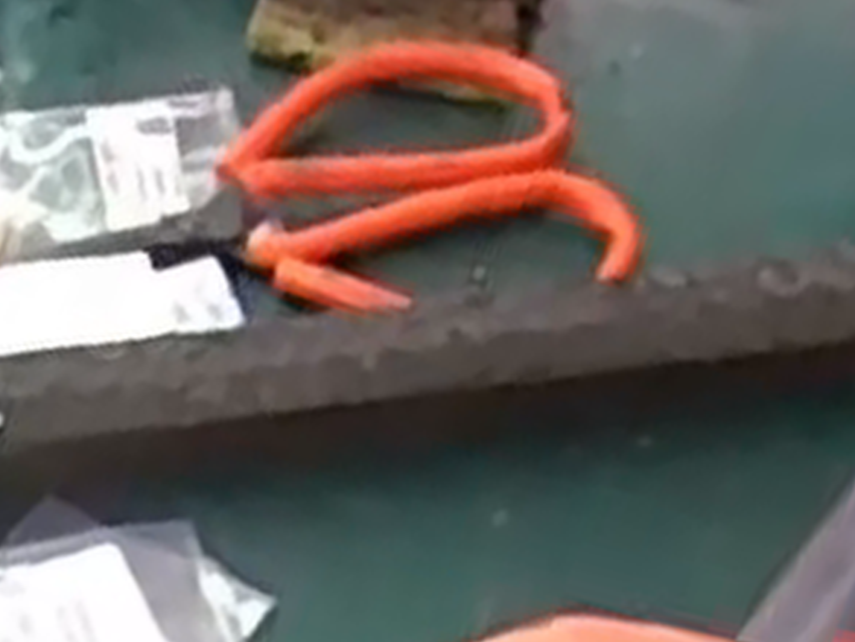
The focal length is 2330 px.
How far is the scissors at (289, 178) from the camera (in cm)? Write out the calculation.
Edge pixels: (29, 260), (615, 189)
Physical size across the line of sight ≈ 11.7 cm
Size in pixels = √((615 - 29)² + (260 - 189)²) = 590 px
Distance = focal length · physical size / size in pixels = 2330 · 11.7 / 590 = 46.2 cm
